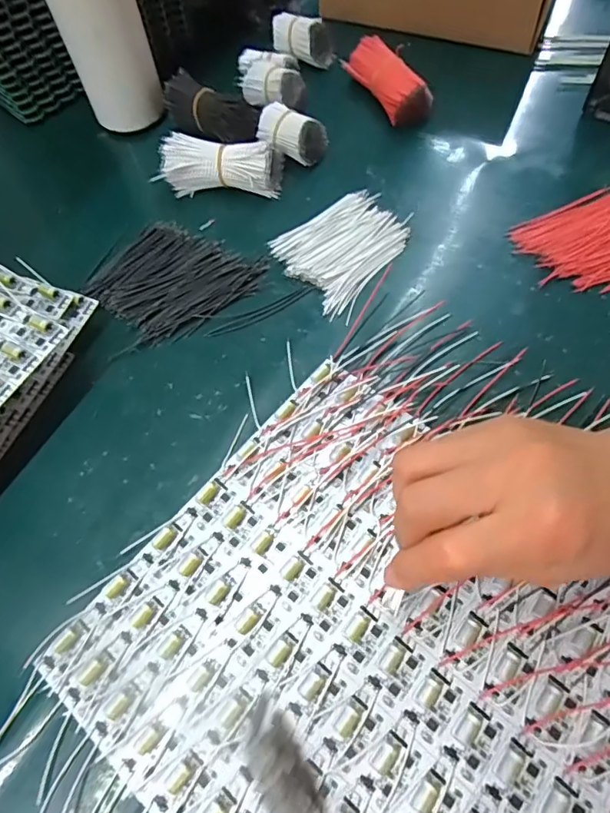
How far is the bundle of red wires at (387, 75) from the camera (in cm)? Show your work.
Edge pixels: (358, 43), (423, 119)
Actual size: about 8.8 cm
Apparent size = sqrt((423 - 358)^2 + (119 - 43)^2) = 100 px
Focal length: about 510 px
Depth = focal length * actual size / apparent size = 510 * 8.8 / 100 = 44.9 cm
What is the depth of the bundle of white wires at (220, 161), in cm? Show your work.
Edge pixels: (159, 165), (282, 175)
Actual size: about 9.9 cm
Apparent size = sqrt((282 - 159)^2 + (175 - 165)^2) = 123 px
Depth = focal length * actual size / apparent size = 510 * 9.9 / 123 = 41.0 cm
